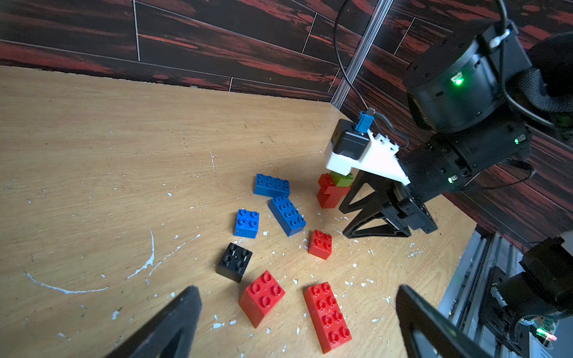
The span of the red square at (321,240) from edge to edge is 3.3 cm.
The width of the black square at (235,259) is 3.1 cm.
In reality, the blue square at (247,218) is 3.2 cm wide.
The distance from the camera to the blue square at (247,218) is 28.8 cm.
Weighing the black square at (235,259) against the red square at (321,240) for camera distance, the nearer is the black square.
